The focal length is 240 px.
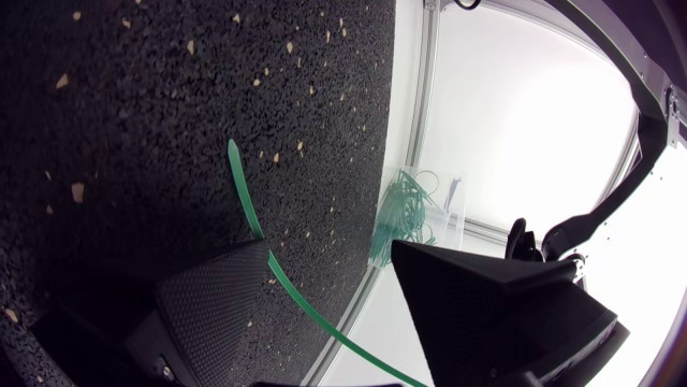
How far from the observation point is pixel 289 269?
0.173 meters

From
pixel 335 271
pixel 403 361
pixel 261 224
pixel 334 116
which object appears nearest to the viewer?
pixel 261 224

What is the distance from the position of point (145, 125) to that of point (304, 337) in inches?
11.71

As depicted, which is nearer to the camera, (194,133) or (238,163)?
(194,133)

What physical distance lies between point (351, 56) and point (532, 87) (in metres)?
0.623

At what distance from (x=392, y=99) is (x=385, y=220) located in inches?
8.84

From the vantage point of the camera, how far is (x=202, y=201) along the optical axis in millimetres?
86

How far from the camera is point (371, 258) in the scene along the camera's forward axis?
20.59 inches

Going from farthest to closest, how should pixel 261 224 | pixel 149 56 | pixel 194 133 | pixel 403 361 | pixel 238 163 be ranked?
1. pixel 403 361
2. pixel 261 224
3. pixel 238 163
4. pixel 194 133
5. pixel 149 56

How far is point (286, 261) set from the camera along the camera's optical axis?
0.165 metres

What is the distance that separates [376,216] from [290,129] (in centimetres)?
36.8

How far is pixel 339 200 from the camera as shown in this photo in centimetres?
23.2

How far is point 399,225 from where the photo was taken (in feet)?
1.453

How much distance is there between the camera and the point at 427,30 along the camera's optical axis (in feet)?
1.619

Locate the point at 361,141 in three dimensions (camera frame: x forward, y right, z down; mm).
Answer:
(240, 28, -40)

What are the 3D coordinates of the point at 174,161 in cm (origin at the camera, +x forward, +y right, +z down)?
(7.0, -5.3, -0.7)

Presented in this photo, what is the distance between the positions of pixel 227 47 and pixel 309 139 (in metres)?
0.083

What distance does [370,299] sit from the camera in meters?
0.612

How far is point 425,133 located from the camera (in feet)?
2.242

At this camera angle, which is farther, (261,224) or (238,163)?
(261,224)

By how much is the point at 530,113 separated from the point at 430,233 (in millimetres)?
479

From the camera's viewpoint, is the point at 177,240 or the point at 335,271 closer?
the point at 177,240

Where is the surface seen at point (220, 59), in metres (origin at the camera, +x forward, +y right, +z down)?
(0.073, -0.040, -0.044)
